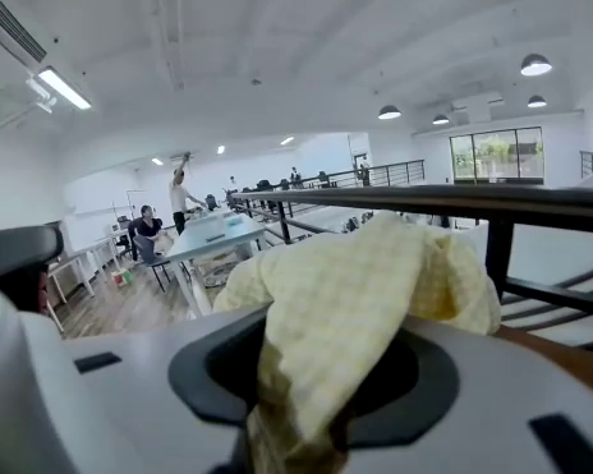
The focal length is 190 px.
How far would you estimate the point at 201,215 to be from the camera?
321.7 centimetres

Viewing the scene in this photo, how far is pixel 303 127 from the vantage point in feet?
13.55

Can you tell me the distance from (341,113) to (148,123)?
175.03 inches

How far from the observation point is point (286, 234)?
1.57 meters

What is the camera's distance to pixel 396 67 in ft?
9.96

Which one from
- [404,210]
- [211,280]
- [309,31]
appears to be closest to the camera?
[404,210]

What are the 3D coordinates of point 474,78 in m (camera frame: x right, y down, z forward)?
(4.653, -4.053, 2.787)

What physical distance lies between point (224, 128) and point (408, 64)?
436.2 centimetres

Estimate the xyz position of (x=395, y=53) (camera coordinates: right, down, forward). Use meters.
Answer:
(1.969, -3.725, 2.571)

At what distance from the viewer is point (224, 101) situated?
10.800 ft

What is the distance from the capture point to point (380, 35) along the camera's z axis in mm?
2141

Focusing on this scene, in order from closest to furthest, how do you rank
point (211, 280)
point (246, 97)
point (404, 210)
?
point (404, 210) → point (211, 280) → point (246, 97)

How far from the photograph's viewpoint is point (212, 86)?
3.08 meters

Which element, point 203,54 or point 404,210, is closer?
point 404,210

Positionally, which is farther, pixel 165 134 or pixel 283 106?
pixel 283 106

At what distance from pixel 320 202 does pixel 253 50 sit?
11.646ft

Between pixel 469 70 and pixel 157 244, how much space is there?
7635mm

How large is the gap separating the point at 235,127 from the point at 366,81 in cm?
343.8

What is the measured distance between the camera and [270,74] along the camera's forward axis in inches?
131.46

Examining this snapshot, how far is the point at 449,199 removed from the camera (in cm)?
37.3

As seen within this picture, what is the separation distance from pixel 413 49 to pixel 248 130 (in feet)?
12.81

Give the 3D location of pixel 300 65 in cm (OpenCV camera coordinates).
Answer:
(1.7, -357.1, 313.2)
